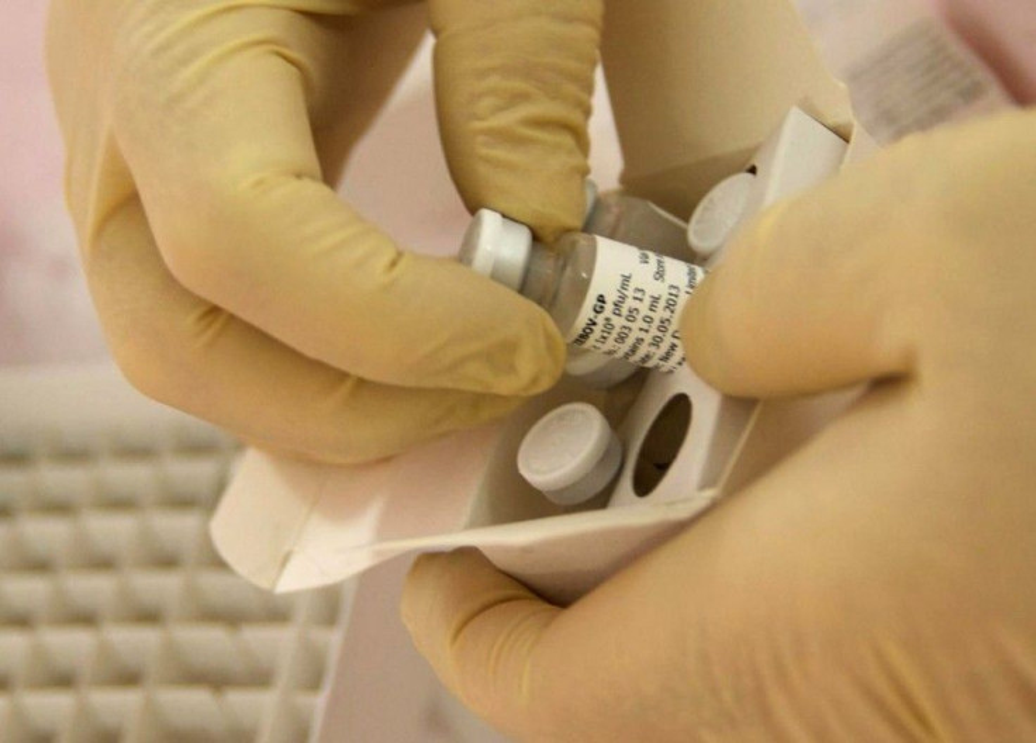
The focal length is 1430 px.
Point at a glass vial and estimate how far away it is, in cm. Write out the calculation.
Pixel: (590, 289)
Endpoints: (466, 232), (677, 325)
Size in the image = √((677 − 466)² + (325 − 232)²) = 231 px
Physical size ≈ 3.1 cm
Depth = focal length × physical size ÷ size in the image = 1430 × 3.1 ÷ 231 = 19.2 cm
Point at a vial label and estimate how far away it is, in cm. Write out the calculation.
Pixel: (635, 306)
Endpoints: (627, 360), (643, 251)
Size in the image = √((643 − 627)² + (360 − 251)²) = 110 px
Physical size ≈ 1.5 cm
Depth = focal length × physical size ÷ size in the image = 1430 × 1.5 ÷ 110 = 19.5 cm
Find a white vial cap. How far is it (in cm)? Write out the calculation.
Pixel: (570, 453)
Endpoints: (529, 483), (610, 427)
Size in the image = √((610 − 529)² + (483 − 427)²) = 98 px
Physical size ≈ 1.3 cm
Depth = focal length × physical size ÷ size in the image = 1430 × 1.3 ÷ 98 = 19.0 cm
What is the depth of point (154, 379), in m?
0.207
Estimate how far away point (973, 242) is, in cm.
14.4
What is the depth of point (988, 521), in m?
0.141
